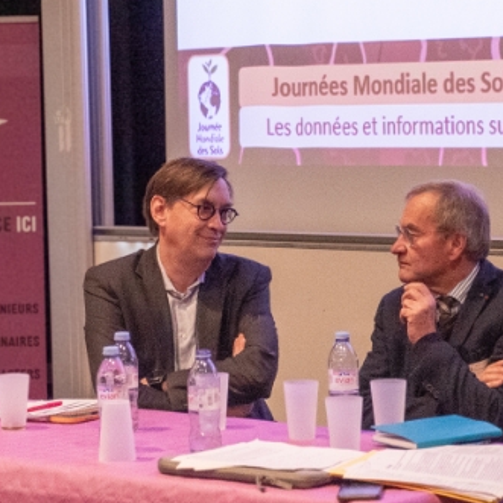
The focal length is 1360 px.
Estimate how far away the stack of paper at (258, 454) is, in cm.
246.5
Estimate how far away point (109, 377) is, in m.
2.838
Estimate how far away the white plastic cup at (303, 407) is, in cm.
266.2
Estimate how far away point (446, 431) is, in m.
2.594
